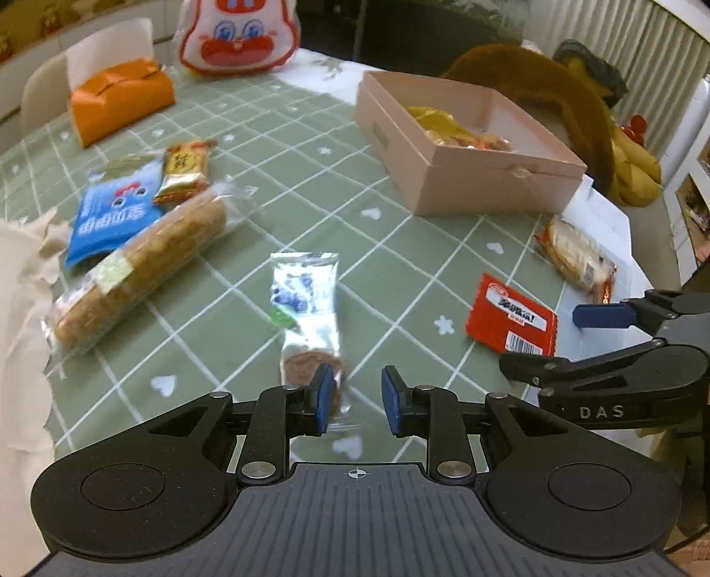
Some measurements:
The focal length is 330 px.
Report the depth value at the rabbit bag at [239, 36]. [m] 0.384 metres.
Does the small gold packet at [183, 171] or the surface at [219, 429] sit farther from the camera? The small gold packet at [183, 171].
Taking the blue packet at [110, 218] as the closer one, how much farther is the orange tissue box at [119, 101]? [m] 0.085 metres.
